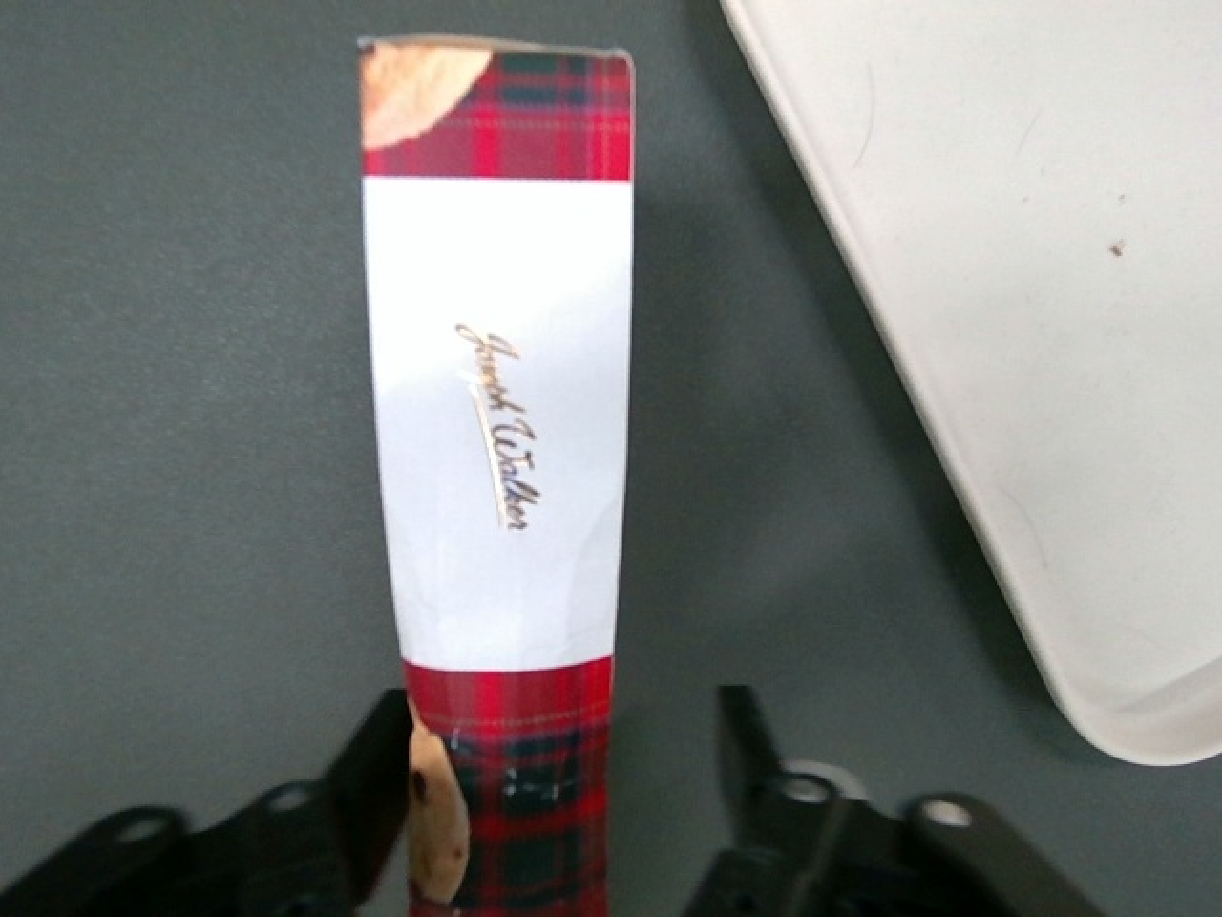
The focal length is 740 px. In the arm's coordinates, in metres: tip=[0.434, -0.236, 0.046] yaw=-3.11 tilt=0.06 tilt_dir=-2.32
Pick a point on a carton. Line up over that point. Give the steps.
Carton: at (505, 476)
Spot straight below the gripper: (561, 705)
Gap right in the image ≈ -0.006 m
Gap up in the image ≈ 0.057 m
Image right, in the arm's axes = (cos(yaw), sin(yaw)) = (cos(-3.11), sin(-3.11)) = (-1.000, -0.032)
Image up, in the arm's axes = (-sin(yaw), cos(yaw)) = (0.032, -1.000)
Move = gap right × image right + gap up × image up = -0.006 × (-1.000, -0.032) + 0.057 × (0.032, -1.000) = (0.008, -0.057) m
Goal = tip + move = (0.434, -0.236) + (0.008, -0.057) = (0.442, -0.293) m
Length of the move = √(0.008² + (-0.057)²) = 0.058 m
Lined up before the move (within 0.02 m)? 0.058 ≥ 0.02, so no
